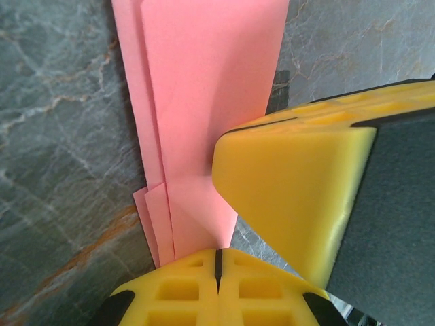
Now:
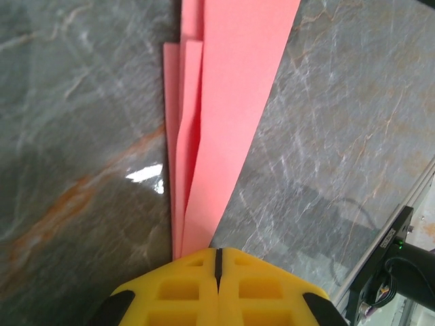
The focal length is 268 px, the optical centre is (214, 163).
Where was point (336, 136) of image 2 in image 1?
hidden
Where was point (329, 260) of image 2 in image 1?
hidden
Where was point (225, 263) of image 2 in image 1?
on the gripper
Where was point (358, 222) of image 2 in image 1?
hidden
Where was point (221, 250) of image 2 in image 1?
on the gripper
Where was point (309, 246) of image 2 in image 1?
hidden
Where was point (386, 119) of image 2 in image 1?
hidden
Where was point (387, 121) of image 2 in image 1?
hidden
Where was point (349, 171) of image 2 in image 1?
hidden
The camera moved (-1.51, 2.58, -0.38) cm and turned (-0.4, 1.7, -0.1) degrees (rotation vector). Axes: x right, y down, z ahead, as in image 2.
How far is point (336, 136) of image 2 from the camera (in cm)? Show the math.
Match in image 1: hidden, so can't triangulate
Estimated depth ≈ 14.7 cm
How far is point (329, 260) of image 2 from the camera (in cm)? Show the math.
Match in image 1: hidden, so can't triangulate
Estimated depth ≈ 19.8 cm
